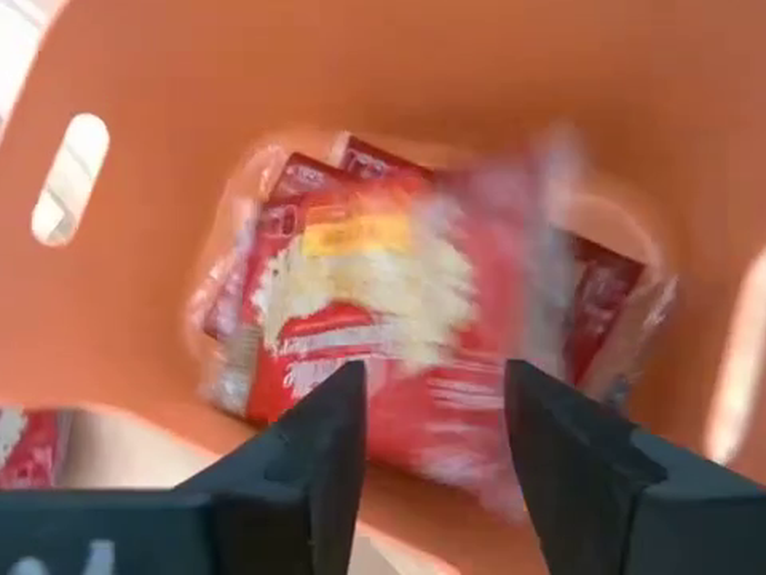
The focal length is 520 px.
Is the blurred bag at 396,304 situated farther than 0.05 m from the tips of the gripper's fingers, straight-line?

Yes.

Do the gripper's fingertips sit within 0.4 m of the basket at 412,80, measured in a straight line?

Yes.

